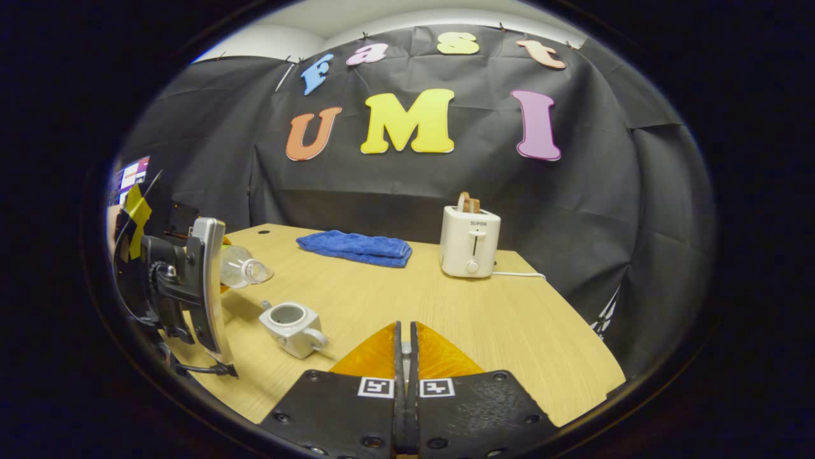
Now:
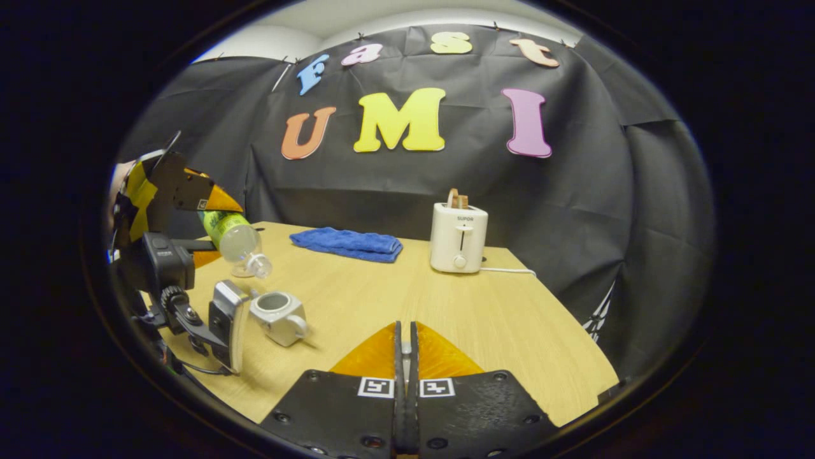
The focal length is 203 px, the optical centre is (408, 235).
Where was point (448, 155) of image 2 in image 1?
[458, 157]
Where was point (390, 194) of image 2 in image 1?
[399, 197]
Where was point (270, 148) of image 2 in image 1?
[275, 149]
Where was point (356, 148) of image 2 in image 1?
[363, 149]
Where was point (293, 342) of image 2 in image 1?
[309, 354]
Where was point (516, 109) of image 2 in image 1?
[525, 112]
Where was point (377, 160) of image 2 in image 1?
[385, 162]
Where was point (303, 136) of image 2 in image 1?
[308, 137]
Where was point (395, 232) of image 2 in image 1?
[403, 235]
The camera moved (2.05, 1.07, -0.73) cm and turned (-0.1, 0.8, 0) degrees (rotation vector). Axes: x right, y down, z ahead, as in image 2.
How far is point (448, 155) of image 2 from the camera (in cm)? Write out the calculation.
In image 1: (458, 157)
Lens distortion: too large to triangulate
Estimated depth ≈ 61.0 cm
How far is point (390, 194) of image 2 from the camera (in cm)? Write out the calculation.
In image 1: (399, 197)
Lens distortion: small
Without the rotation = (399, 197) rotated by (0.1, -0.8, 0) degrees = (396, 197)
Shift in x = 396 - 390 = 6 px, too small to triangulate
Estimated depth ≈ 69.6 cm
